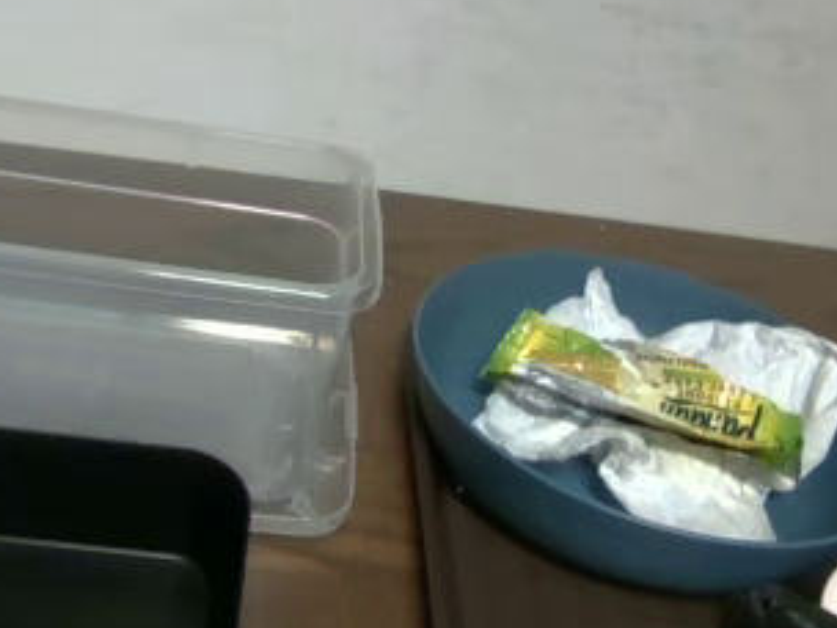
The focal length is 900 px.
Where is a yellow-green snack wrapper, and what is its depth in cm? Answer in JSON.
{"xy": [645, 384], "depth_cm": 39.9}
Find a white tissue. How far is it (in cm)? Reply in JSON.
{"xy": [686, 486], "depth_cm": 36.1}
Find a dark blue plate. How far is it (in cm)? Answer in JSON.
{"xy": [552, 502], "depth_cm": 31.4}
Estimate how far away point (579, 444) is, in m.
0.37
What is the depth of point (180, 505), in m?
0.30
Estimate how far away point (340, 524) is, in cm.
33.8
